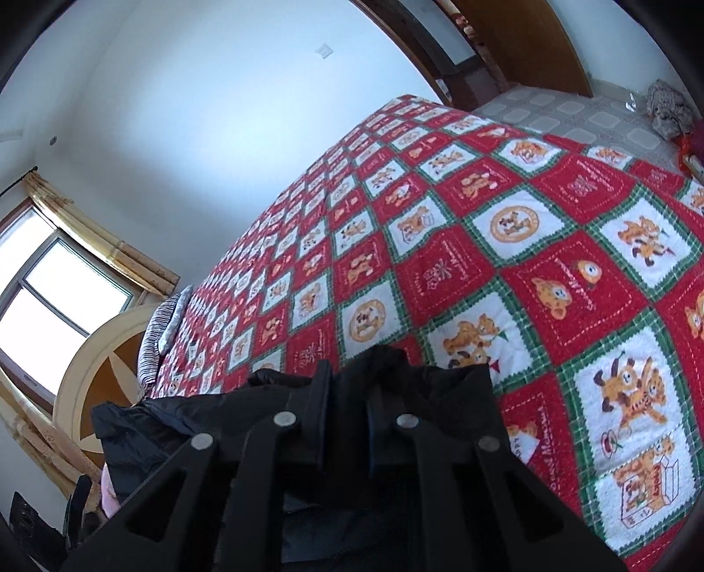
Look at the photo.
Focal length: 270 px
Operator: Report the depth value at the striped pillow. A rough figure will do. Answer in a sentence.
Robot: That's 1255 mm.
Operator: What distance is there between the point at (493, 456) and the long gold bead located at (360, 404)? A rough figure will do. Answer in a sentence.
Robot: This photo doesn't show any long gold bead.
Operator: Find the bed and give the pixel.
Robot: (484, 220)
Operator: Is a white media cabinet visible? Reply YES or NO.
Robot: NO
